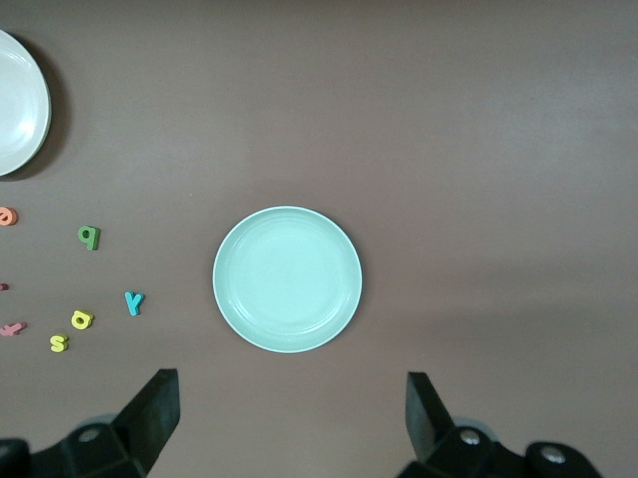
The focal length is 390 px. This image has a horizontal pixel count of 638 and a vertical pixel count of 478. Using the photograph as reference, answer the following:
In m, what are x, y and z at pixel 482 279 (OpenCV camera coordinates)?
(0.223, 0.054, 0.530)

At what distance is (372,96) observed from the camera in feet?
1.661

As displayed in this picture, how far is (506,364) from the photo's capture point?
0.544 m

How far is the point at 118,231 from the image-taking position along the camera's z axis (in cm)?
54.1

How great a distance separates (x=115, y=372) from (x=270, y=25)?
54.0 cm

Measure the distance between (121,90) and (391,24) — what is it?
1.213 feet

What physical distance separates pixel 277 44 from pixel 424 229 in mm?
313

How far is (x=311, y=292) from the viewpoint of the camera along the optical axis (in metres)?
0.536

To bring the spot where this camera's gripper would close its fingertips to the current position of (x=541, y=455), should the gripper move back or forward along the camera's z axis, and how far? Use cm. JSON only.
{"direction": "back", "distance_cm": 6.8}

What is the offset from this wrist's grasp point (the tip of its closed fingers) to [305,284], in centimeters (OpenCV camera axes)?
(-1.1, 0.1, 37.1)

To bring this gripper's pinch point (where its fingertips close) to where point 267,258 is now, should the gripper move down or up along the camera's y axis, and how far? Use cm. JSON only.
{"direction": "up", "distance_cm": 3.5}

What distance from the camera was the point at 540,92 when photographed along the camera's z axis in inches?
19.60

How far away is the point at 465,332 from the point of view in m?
0.540

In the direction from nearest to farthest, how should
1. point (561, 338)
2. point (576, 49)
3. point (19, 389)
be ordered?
point (576, 49) → point (561, 338) → point (19, 389)

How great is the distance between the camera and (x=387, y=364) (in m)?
0.550

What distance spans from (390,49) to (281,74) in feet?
0.476

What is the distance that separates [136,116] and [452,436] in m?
0.552

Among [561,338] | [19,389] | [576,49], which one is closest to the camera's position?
[576,49]

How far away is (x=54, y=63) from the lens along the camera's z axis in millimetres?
517

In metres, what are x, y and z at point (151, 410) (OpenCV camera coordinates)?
(-0.055, 0.055, 0.124)

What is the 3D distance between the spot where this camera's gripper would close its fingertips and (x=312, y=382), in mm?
421

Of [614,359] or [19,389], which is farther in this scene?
[19,389]

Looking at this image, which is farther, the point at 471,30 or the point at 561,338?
the point at 561,338

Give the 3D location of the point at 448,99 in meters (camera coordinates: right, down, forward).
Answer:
(0.166, -0.186, 0.503)

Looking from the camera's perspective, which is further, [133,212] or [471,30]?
[133,212]

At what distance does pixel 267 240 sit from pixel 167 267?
5.91 inches

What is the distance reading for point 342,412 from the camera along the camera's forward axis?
562mm
